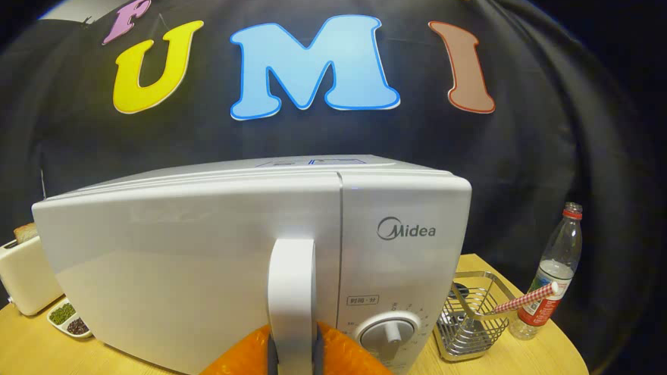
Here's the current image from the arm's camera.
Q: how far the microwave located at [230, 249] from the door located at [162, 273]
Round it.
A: It's about 0.06 m.
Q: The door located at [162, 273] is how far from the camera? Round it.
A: Its depth is about 0.12 m.
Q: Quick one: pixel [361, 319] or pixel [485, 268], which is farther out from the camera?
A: Pixel [485, 268] is further.
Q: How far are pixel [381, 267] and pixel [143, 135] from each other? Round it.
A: About 0.65 m.
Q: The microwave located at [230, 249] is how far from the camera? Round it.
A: Roughly 0.11 m from the viewpoint.
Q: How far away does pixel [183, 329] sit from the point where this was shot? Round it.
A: 0.13 m or so.
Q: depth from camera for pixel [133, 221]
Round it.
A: 0.11 m or so.
